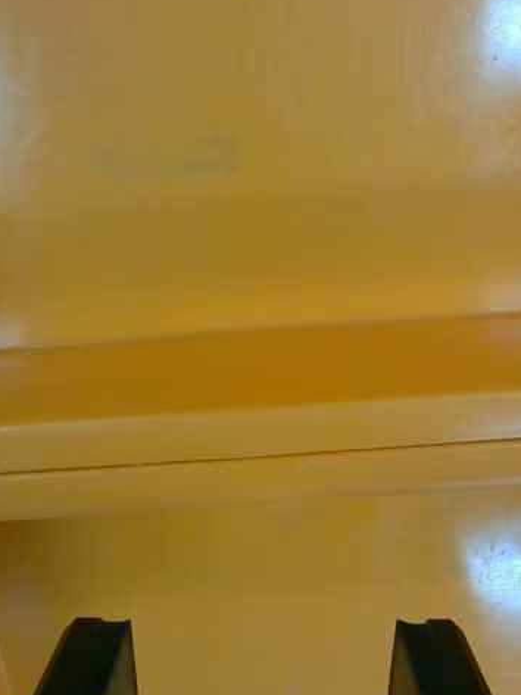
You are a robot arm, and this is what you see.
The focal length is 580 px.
Let me know the depth of the surface at column 6, row 317.
Around 0.223 m.
Let me know the depth of the surface at column 299, row 228.
Around 0.211 m.
Let me know the depth of the surface at column 209, row 74.
Around 0.196 m.
